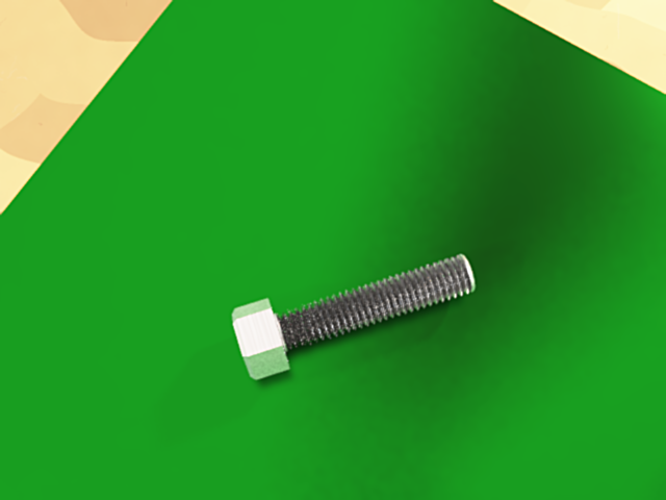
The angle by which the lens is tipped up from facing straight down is 17°.
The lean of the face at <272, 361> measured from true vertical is 30°.
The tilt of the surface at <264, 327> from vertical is 90°.
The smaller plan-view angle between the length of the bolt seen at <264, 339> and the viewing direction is 72°.
